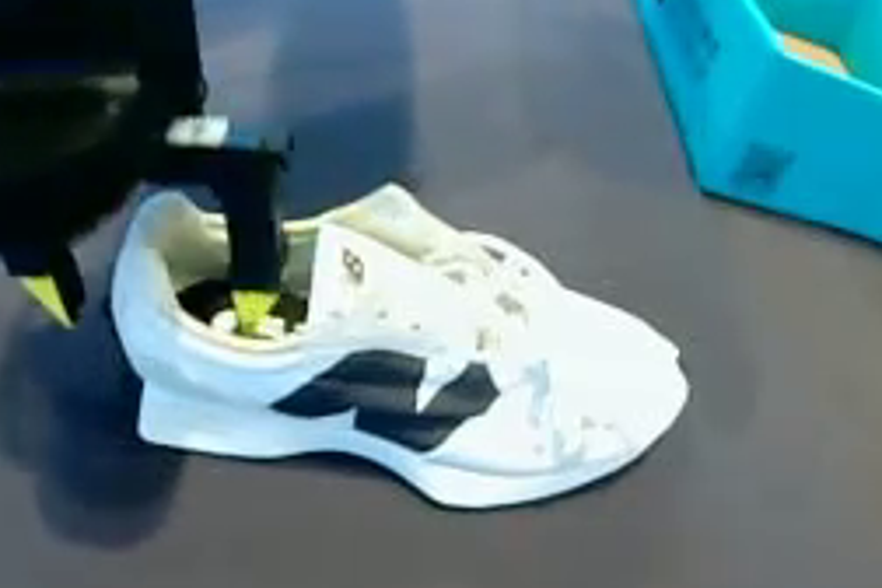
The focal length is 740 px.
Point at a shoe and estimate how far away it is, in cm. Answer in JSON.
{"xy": [421, 351], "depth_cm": 30.9}
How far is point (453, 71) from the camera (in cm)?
56.9
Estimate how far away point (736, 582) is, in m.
0.353
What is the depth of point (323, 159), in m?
0.494
